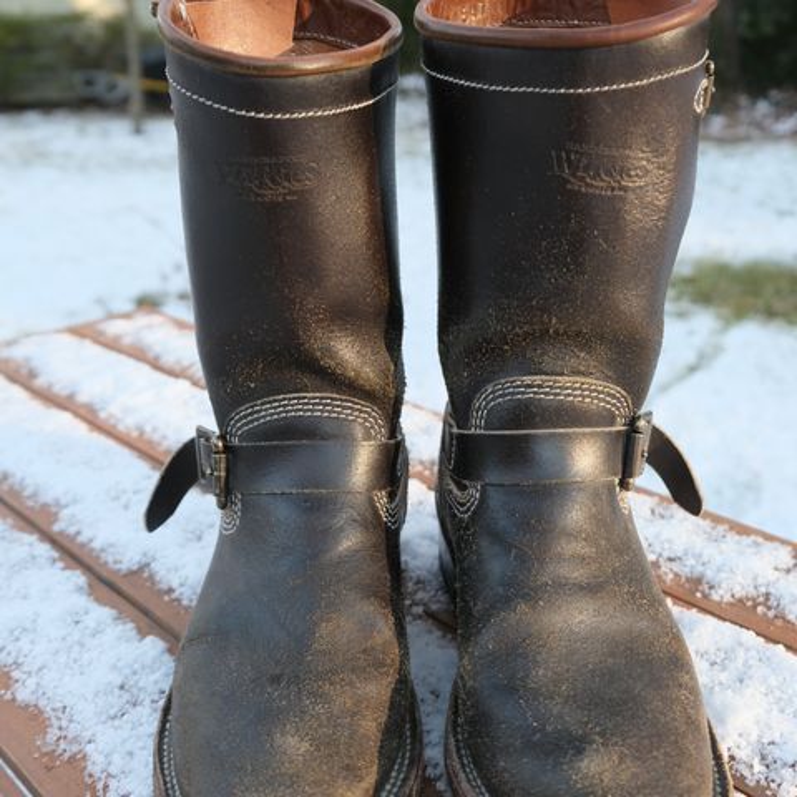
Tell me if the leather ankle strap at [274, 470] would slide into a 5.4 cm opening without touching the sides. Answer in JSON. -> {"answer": true}
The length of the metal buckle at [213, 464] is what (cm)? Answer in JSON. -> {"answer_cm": 4.1}
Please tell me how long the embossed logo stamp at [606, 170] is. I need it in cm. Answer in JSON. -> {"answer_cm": 4.9}
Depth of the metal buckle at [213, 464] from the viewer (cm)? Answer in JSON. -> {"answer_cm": 73.7}
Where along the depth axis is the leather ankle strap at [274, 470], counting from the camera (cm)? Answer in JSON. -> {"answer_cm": 72.0}
